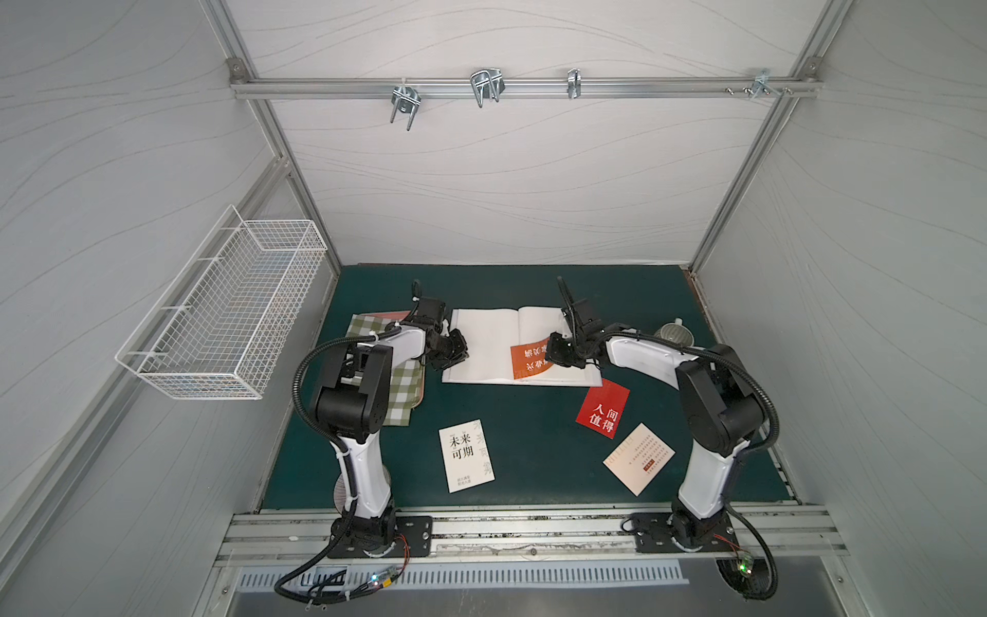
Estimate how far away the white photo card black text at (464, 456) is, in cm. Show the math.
Edge pixels: (457, 425), (472, 487)
Physical size ≈ 13.9 cm
Apparent size = sqrt((472 - 457)^2 + (487 - 425)^2) = 64 px
Focal length ≈ 380 px
Distance = focal length * physical size / apparent size = 380 * 13.9 / 64 = 82.5 cm
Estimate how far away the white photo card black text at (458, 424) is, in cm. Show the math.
Edge pixels: (438, 430), (479, 419)
Physical size ≈ 10.1 cm
Apparent size = sqrt((479 - 438)^2 + (430 - 419)^2) = 42 px
Distance = focal length * physical size / apparent size = 380 * 10.1 / 42 = 91.4 cm
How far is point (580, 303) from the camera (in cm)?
78.4
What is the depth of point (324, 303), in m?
1.188
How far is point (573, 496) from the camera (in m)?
0.802
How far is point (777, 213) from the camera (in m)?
0.910
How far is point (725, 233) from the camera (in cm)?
112.1
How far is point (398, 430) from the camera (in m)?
0.898
